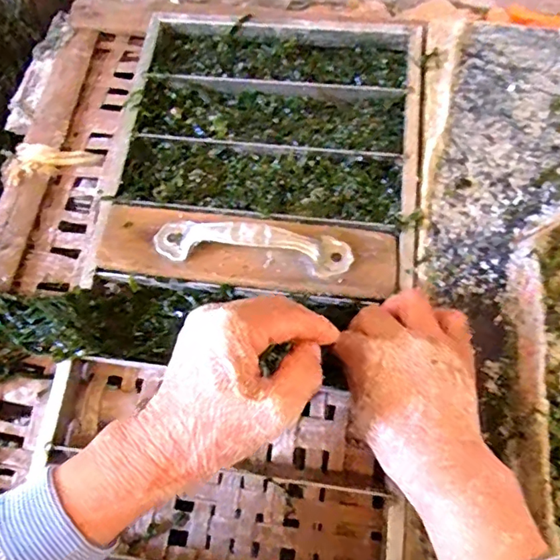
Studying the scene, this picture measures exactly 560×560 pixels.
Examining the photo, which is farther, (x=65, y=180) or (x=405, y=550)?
(x=65, y=180)

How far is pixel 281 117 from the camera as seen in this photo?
45.0cm

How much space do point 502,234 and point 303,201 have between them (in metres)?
0.15

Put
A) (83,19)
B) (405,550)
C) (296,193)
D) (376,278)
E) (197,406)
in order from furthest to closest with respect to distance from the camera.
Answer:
1. (83,19)
2. (296,193)
3. (376,278)
4. (405,550)
5. (197,406)

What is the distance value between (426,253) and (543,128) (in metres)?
0.16

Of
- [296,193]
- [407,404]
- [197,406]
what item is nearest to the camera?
[197,406]

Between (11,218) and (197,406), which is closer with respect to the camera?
(197,406)

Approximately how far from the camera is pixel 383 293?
0.36 metres

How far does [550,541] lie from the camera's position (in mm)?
287

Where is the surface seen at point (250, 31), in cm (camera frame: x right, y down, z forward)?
(-2.8, -23.2, 47.9)

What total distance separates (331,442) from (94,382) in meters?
0.18

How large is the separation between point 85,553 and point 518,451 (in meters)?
0.26

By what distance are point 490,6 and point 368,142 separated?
0.32 meters

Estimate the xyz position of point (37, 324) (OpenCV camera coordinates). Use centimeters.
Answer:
(-17.3, 3.2, 36.6)

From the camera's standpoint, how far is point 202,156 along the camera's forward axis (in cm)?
43.3

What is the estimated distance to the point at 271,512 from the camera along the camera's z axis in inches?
13.56

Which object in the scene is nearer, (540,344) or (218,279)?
(540,344)

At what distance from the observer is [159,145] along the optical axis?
432 millimetres

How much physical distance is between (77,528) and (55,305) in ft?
0.59

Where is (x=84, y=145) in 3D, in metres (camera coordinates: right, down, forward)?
(-0.176, -0.122, 0.463)

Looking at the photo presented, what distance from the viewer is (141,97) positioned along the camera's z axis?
0.45m

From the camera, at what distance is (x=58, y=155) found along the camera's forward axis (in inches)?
17.86

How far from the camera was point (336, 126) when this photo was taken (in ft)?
1.45
